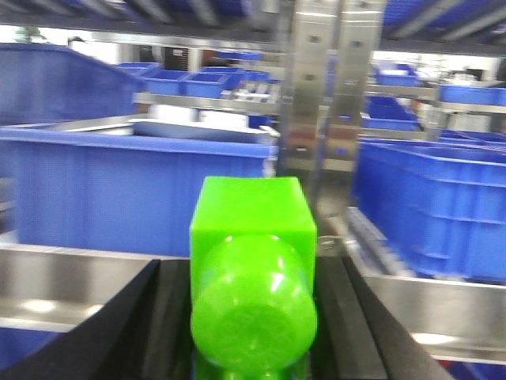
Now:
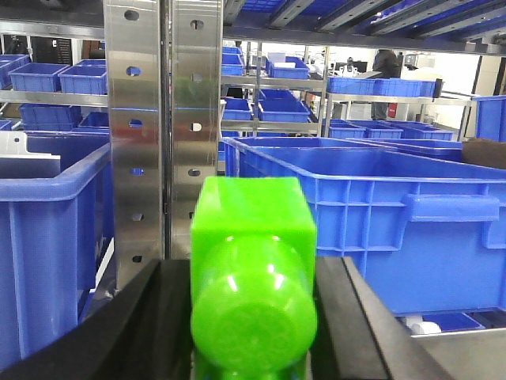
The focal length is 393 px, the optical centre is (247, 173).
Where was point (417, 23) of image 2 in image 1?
out of view
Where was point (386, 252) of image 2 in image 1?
[494, 224]
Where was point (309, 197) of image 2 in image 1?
[429, 174]
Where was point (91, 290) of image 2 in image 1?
hidden
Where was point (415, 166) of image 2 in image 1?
out of view
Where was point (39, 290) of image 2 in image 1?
hidden
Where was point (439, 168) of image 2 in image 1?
out of view
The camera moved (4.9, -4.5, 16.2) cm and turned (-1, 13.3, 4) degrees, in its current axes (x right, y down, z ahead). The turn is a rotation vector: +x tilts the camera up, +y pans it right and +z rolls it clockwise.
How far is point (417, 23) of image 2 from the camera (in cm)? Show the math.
Match in image 1: out of view, so can't triangulate
Estimated depth ≈ 116.5 cm
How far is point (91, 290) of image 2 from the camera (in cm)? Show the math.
Match in image 1: hidden, so can't triangulate
Estimated depth ≈ 42.6 cm
